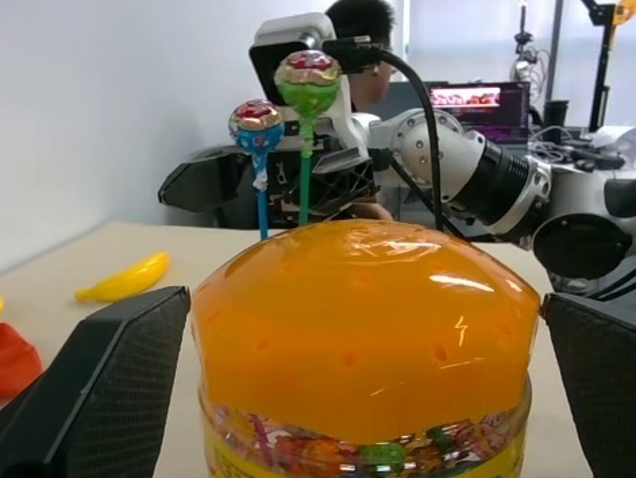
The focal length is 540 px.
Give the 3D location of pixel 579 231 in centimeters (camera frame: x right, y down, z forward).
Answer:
(18.6, -0.5, 37.3)

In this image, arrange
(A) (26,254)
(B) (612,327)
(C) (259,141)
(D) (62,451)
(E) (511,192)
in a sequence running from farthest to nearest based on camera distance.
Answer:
(A) (26,254) > (E) (511,192) > (C) (259,141) > (B) (612,327) > (D) (62,451)

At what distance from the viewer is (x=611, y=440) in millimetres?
75

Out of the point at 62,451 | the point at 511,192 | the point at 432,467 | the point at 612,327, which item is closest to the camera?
the point at 62,451

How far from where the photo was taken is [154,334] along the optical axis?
0.08m

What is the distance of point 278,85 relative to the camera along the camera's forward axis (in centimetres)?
23.7

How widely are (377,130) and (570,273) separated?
180 millimetres

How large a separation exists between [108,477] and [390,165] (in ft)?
1.10

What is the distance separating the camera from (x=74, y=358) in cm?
6.7

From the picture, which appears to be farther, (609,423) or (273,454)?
(273,454)

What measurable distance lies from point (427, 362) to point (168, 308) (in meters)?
0.07

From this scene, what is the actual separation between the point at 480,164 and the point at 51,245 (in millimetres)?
682

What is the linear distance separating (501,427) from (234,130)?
177 mm

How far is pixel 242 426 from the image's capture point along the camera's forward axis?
0.491 ft

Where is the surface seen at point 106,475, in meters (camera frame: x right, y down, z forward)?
(-0.026, 0.029, 0.064)

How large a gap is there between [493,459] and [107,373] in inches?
4.80

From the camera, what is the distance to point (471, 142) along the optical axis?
0.39 metres

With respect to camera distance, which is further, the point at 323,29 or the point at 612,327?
the point at 323,29

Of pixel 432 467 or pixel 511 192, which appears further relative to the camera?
pixel 511 192

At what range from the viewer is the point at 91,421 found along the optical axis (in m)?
0.06

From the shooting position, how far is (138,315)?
0.255 ft

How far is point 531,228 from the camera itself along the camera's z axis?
0.40 meters

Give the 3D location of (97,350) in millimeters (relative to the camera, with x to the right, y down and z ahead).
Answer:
(-28, 14, 68)
